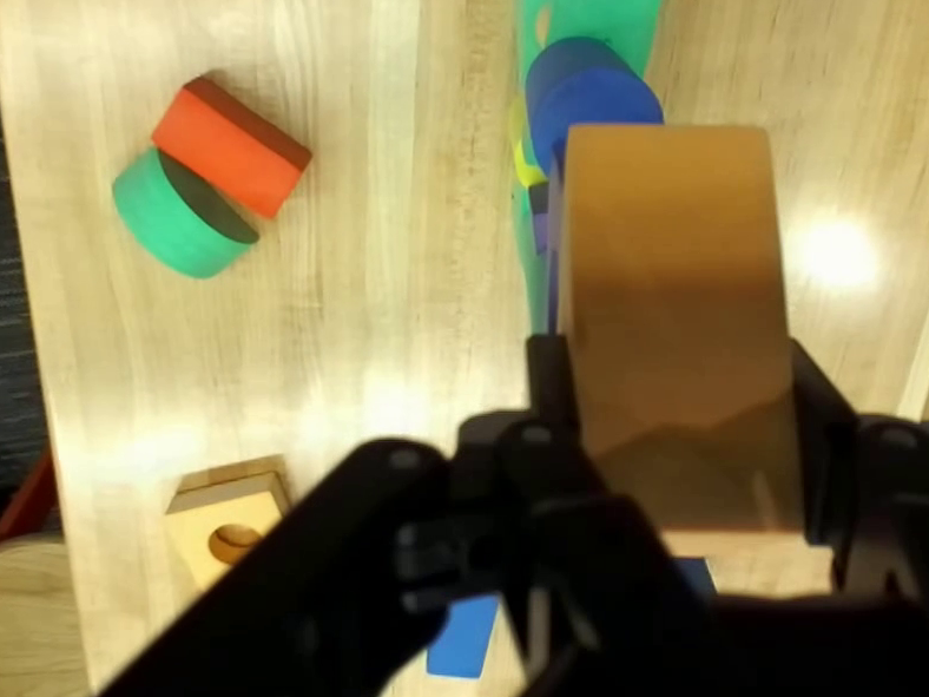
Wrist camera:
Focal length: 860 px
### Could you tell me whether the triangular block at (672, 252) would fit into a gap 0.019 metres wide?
no

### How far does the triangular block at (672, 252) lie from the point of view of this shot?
Its depth is about 15.8 centimetres.

